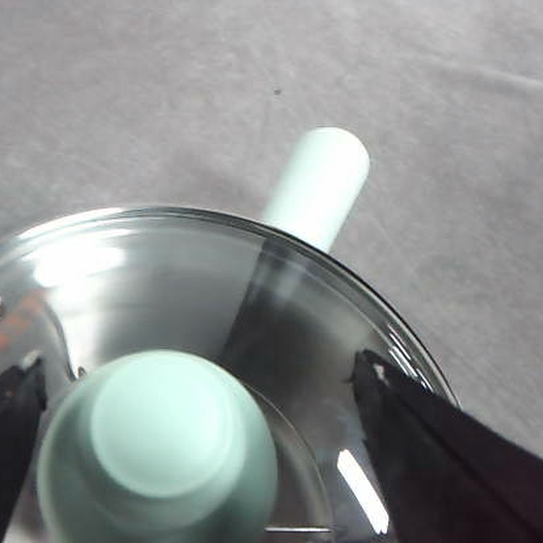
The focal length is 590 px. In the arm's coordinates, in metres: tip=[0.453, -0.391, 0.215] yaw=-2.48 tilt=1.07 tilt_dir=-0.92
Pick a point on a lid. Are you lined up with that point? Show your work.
Lid: at (87, 290)
Where the gripper would land, going straight down: (204, 371)
Offset right in the image ≈ -0.033 m
Offset up in the image ≈ 0.038 m
Image right, in the arm's axes = (cos(yaw), sin(yaw)) = (cos(-2.48), sin(-2.48)) = (-0.789, -0.614)
Image up, in the arm's axes = (-sin(yaw), cos(yaw)) = (0.614, -0.789)
Move = offset right · image right + offset up · image up = -0.033 · (-0.789, -0.614) + 0.038 · (0.614, -0.789) = (0.049, -0.010) m
Target = tip + move = (0.453, -0.391) + (0.049, -0.010) = (0.502, -0.401) m
Length of the move = √(0.049² + (-0.010)²) = 0.050 m
Lined up (within 0.02 m)? 0.050 ≥ 0.02, so no
